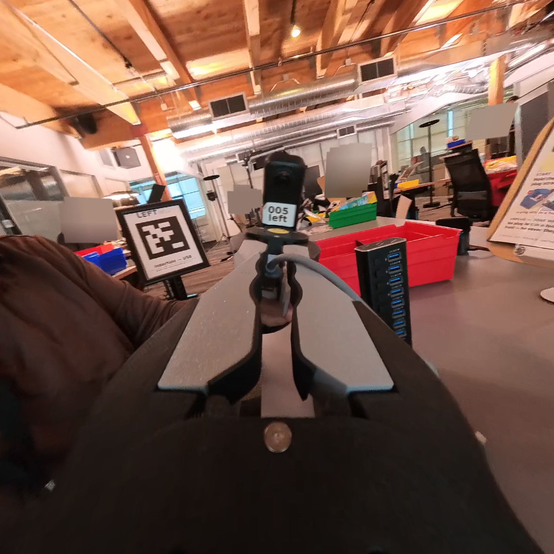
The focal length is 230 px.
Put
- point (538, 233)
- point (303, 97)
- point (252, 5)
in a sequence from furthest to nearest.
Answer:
point (303, 97) → point (252, 5) → point (538, 233)

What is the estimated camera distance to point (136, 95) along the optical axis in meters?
4.078

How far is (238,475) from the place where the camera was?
44 mm

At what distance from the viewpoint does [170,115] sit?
441.8 cm

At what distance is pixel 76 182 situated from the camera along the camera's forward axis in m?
4.338

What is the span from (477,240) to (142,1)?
159.22 inches

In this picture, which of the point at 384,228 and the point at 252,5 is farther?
the point at 252,5

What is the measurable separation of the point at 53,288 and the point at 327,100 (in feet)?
18.038

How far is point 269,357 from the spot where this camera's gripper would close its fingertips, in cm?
27.1

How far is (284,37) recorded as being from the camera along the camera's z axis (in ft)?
12.086

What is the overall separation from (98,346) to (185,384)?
1.132 ft

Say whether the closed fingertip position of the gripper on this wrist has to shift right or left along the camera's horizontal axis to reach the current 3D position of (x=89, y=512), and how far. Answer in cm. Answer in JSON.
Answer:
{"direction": "left", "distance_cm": 3.2}

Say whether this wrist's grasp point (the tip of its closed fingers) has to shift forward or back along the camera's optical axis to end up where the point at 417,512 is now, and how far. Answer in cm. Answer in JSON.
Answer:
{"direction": "back", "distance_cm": 11.3}

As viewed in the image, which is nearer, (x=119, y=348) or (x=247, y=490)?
(x=247, y=490)

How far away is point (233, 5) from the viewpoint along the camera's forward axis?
9.633 feet

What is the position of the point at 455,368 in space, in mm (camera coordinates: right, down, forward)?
(213, 110, 278)

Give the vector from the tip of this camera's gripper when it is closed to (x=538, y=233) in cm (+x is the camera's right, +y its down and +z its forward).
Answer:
(36.2, -4.6, 16.9)

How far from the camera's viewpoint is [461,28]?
4.014 m

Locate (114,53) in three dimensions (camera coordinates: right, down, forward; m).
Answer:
(-2.246, -3.087, 3.211)

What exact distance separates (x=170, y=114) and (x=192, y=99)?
555 mm

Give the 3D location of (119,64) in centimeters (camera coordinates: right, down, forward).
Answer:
(-230.7, -312.0, 341.3)

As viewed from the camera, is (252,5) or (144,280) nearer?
(144,280)

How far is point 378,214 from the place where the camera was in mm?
2296

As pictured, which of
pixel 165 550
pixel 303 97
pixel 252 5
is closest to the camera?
pixel 165 550

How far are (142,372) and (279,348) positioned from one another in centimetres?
34.8

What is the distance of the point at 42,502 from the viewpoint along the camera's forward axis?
0.210 m

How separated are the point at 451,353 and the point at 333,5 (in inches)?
188.82
